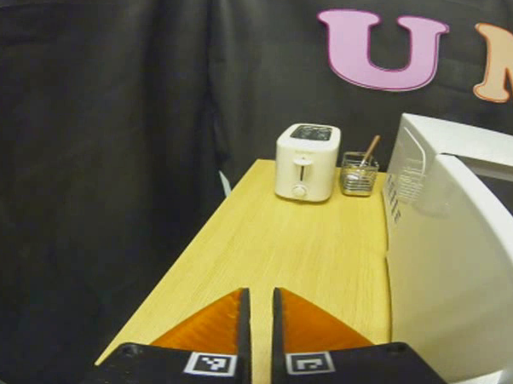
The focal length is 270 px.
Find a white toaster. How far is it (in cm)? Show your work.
Pixel: (308, 144)
Edges: (275, 158), (336, 165)
Apparent size = √((336 - 275)² + (165 - 158)²) = 61 px
True size ≈ 12.7 cm
Distance = focal length · true size / apparent size = 270 · 12.7 / 61 = 56.2 cm
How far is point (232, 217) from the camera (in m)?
0.55
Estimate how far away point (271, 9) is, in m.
0.59
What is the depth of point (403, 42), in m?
0.54
